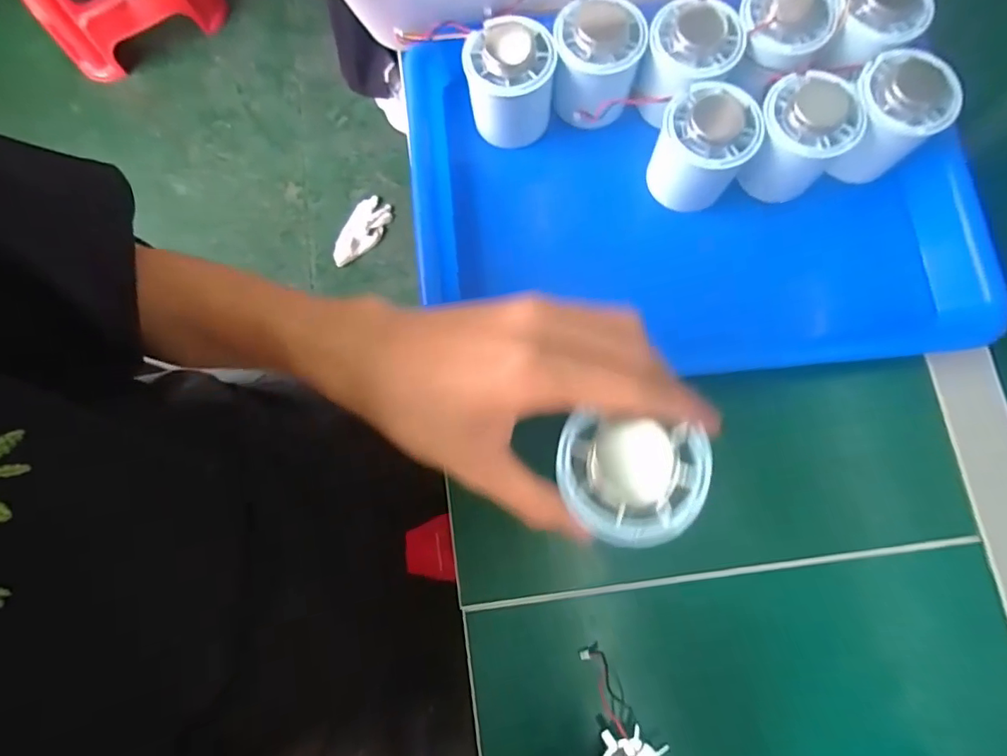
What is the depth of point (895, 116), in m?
0.283
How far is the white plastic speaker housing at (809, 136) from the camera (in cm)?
30.9
